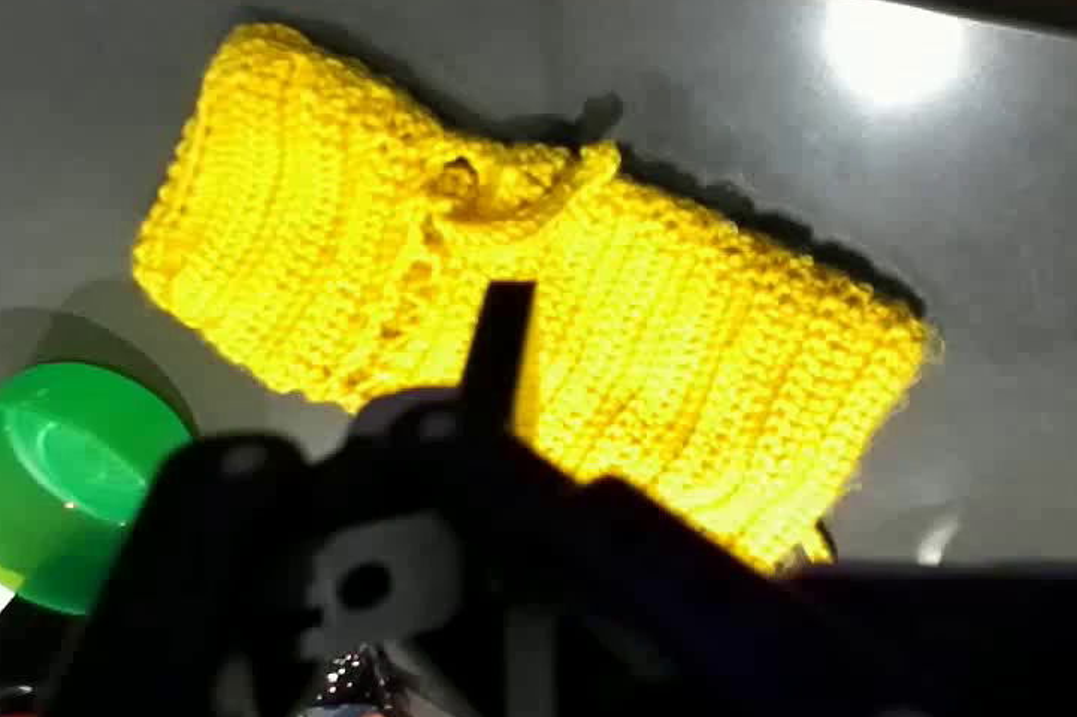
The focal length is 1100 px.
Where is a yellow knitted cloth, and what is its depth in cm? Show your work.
Position in the image: (725, 363)
Opposite edges: (172, 167), (877, 427)
Apparent size = √((877 - 172)² + (427 - 167)²) = 751 px
Real size ≈ 27.3 cm
Distance from the camera = focal length · real size / apparent size = 1100 · 27.3 / 751 = 40.0 cm
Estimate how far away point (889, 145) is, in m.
0.368
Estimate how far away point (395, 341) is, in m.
0.408
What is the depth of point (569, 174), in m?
0.366
